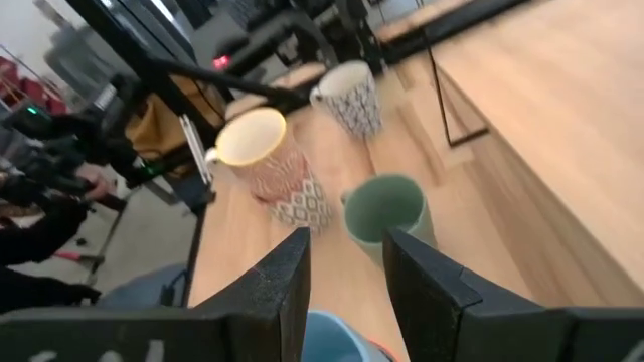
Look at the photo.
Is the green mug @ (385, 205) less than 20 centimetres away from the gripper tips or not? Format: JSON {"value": false}
